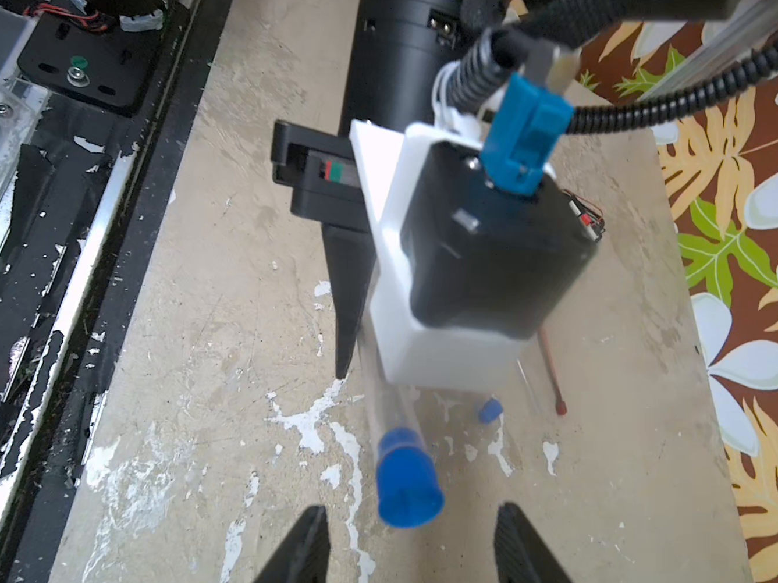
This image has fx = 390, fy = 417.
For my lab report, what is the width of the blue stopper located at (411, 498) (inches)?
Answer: Just about 0.6in.
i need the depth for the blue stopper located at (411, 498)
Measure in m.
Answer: Maybe 0.096m.
